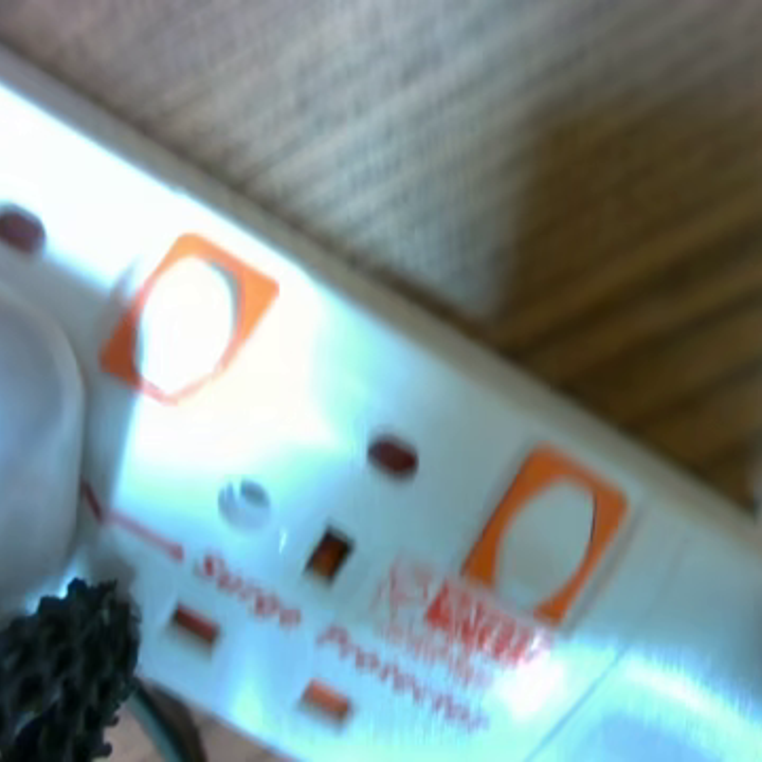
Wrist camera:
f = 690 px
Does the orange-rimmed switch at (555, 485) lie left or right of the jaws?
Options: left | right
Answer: right
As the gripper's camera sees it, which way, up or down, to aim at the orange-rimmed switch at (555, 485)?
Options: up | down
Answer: up
